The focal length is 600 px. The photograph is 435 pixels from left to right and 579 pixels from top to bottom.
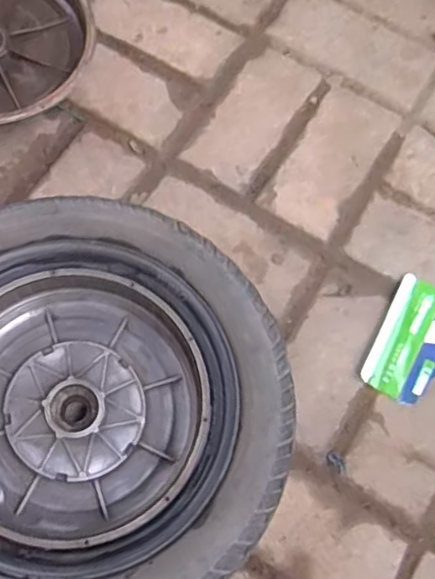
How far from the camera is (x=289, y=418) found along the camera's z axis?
466 millimetres

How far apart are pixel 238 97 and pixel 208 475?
419 millimetres

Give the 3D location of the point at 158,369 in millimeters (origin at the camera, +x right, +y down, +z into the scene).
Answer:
(-54, 72, 528)

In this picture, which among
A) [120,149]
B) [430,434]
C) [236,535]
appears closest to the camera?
[236,535]

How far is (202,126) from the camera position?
659 millimetres

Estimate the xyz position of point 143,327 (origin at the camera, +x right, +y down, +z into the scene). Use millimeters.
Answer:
(-68, 36, 539)

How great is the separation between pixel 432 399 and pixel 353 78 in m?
0.36

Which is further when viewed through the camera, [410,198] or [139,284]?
[410,198]

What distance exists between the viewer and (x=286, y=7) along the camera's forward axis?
0.72m

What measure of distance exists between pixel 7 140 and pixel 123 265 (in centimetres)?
22.9

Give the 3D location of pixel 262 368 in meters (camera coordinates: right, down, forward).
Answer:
(0.035, 0.064, 0.475)

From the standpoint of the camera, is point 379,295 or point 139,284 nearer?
point 139,284

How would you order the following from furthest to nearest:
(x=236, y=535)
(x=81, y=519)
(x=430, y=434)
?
(x=430, y=434)
(x=81, y=519)
(x=236, y=535)

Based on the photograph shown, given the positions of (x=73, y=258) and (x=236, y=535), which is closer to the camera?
(x=236, y=535)

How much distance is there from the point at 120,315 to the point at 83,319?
0.03 m

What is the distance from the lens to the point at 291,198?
64.0cm

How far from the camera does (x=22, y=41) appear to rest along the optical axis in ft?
2.08

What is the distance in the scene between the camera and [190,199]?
0.63 metres

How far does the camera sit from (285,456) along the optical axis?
0.46 m

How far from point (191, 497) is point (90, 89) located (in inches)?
17.47

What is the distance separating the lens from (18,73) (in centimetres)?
62.2

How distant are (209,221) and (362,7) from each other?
0.33 metres

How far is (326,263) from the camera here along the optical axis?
61.9 centimetres
